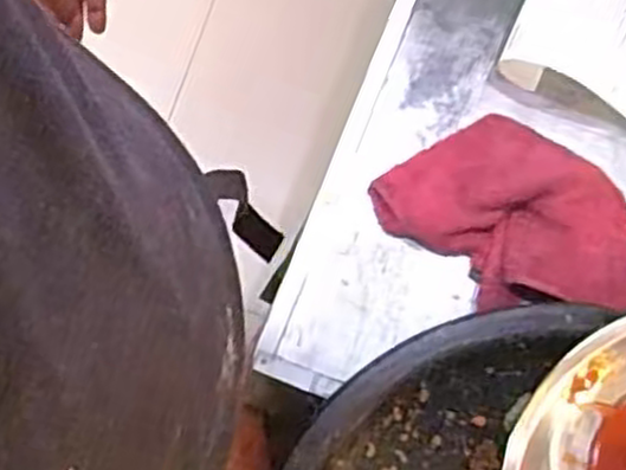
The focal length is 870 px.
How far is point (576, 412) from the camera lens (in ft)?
1.727

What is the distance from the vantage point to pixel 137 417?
29.3 centimetres

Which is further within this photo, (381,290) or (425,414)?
(381,290)

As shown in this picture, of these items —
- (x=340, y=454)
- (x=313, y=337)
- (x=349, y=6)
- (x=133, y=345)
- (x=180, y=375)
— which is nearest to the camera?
(x=133, y=345)

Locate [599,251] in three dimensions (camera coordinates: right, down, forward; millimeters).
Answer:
(187, 10, 574)

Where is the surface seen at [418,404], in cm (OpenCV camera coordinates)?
(6.2, 10.0, 52.2)

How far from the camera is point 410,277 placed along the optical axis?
585 mm

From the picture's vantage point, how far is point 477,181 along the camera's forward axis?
0.569 metres

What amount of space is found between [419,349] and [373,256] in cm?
9.2

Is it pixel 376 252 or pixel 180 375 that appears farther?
pixel 376 252

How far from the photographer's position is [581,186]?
1.844 ft

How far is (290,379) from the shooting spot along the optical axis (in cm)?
56.8

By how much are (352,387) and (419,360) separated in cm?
4.3

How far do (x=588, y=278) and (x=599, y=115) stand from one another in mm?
114

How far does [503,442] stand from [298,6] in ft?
3.491

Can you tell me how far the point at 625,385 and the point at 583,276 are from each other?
85mm

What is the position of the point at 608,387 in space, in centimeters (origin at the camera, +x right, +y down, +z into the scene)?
(17.3, 8.9, 52.1)

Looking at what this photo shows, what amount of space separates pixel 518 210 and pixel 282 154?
961 millimetres

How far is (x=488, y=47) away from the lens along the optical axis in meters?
0.602

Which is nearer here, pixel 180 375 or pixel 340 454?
pixel 180 375

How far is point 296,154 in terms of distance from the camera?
1498 millimetres

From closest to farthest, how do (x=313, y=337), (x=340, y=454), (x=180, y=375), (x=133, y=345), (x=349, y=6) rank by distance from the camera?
1. (x=133, y=345)
2. (x=180, y=375)
3. (x=340, y=454)
4. (x=313, y=337)
5. (x=349, y=6)

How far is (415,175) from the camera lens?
0.576 meters
